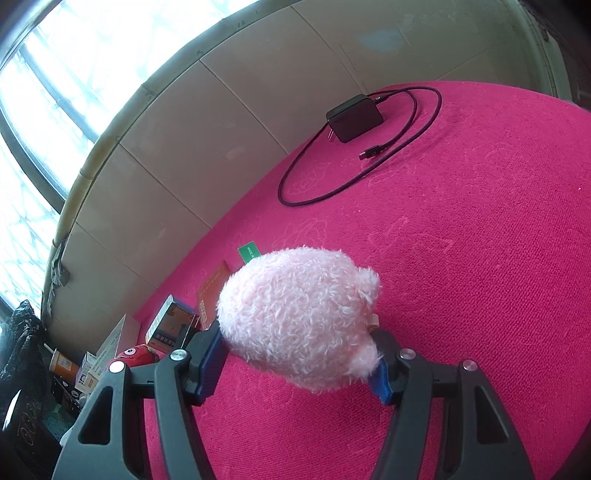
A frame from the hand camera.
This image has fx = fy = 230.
Operator: Quick one: how much further out is the black charger at column 354, row 116 than the pink plush at column 299, row 317 (inches)?
Robot: around 6.4 inches
Operator: how much further is the spot at pixel column 461, row 189 than the spot at pixel column 456, row 368 from the cam
Give it in inches.
Robot: around 2.2 inches
Operator: Judge whether the spot at pixel column 331, row 432 lies more than 6 inches away from the camera.
Robot: nope
Operator: The spot at pixel column 211, row 182 vs the spot at pixel column 446, row 345: is the first one nearer the camera?
Robot: nope
Operator: how far away is the spot at pixel column 408, row 328 from the camera in this shot
Give it in inches.
Robot: around 3.9 inches
